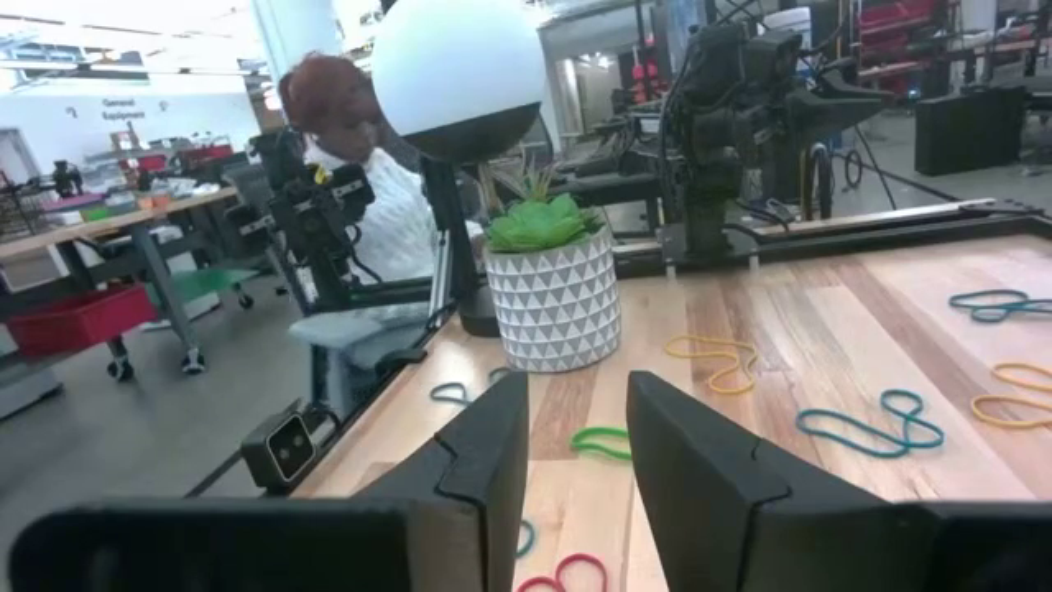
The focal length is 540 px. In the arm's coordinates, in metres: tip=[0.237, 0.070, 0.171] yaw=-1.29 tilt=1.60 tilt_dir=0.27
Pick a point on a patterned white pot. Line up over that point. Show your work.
Patterned white pot: pixel (553, 286)
Spot straight below the gripper: below the picture
Offset right in the picture ≈ -0.003 m
Offset up in the picture ≈ 0.385 m
Picture right, in the arm's axes = (cos(yaw), sin(yaw)) = (cos(-1.29), sin(-1.29)) = (0.277, -0.961)
Picture up, in the arm's axes = (-sin(yaw), cos(yaw)) = (0.961, 0.277)
Move = offset right × picture right + offset up × picture up = -0.003 × (0.277, -0.961) + 0.385 × (0.961, 0.277) = (0.369, 0.110) m
Target = tip + move = (0.237, 0.070) + (0.369, 0.110) = (0.606, 0.180) m
Distance to move = √(0.369² + 0.110²) = 0.385 m
Lined up to begin with (within 0.02 m)? 0.385 ≥ 0.02, so no
